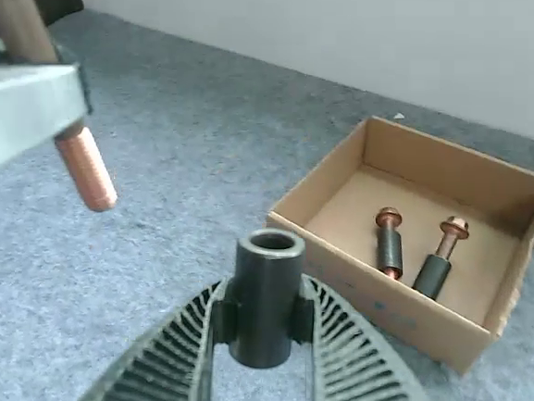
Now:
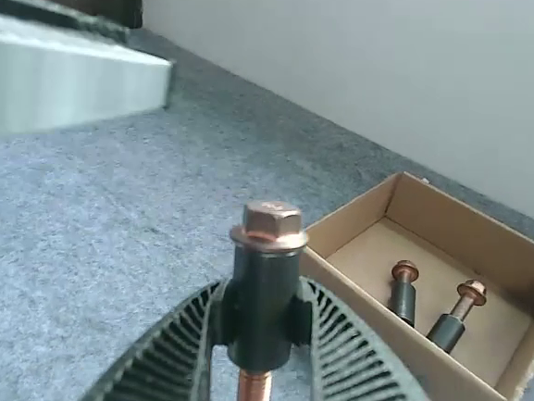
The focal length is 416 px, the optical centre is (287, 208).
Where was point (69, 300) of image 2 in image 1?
[74, 310]
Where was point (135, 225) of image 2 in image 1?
[121, 224]
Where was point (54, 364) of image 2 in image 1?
[73, 372]
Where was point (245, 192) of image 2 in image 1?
[222, 167]
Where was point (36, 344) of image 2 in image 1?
[53, 356]
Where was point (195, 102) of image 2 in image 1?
[156, 80]
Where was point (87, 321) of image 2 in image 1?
[95, 327]
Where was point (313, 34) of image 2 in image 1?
out of view
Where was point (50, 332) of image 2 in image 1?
[63, 344]
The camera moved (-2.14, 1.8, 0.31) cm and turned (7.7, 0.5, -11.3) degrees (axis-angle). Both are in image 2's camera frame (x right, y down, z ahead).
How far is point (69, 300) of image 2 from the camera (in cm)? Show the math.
In image 1: (74, 310)
Lens distortion: small
Corrected for the turn = (74, 310) rotated by (-7.7, -0.5, 11.3) degrees = (39, 325)
Disparity in x = 39 - 69 = -30 px
Pixels from centre = 39 - 287 = -248 px
Depth = (focal length × move right - pixels from centre × move ahead) / disparity = (416 × (-2.14) - (-248) × 0.31) / (-30) = (-890.24 - (-76.88)) / (-30) = -813.36 / (-30) = 27.1 cm
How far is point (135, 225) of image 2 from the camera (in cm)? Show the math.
In image 1: (121, 224)
Lens distortion: small
Corrected for the turn = (121, 224) rotated by (-7.7, -0.5, 11.3) degrees = (110, 247)
Disparity in x = 110 - 135 = -25 px
Pixels from centre = 110 - 287 = -177 px
Depth = (focal length × move right - pixels from centre × move ahead) / disparity = (416 × (-2.14) - (-177) × 0.31) / (-25) = (-890.24 - (-54.87)) / (-25) = -835.37 / (-25) = 33.4 cm
